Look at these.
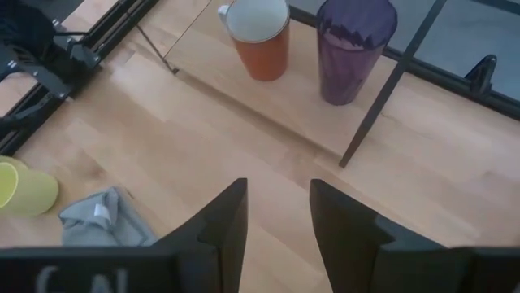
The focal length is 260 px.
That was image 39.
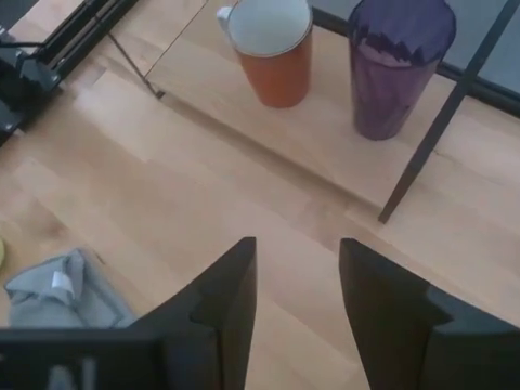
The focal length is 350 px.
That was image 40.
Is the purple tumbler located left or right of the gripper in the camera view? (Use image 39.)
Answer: Right.
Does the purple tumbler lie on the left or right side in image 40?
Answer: Right.
